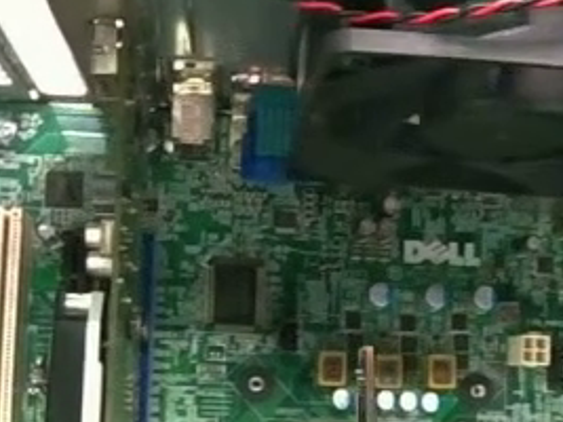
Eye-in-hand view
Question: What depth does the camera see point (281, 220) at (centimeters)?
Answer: roughly 28.1 cm

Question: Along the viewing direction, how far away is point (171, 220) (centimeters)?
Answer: roughly 27.8 cm

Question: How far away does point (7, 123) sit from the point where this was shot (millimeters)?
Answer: roughly 279 mm

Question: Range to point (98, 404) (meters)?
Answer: roughly 0.196 m

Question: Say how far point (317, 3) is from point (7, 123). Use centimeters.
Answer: roughly 15.9 cm

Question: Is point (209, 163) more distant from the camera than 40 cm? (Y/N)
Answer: N

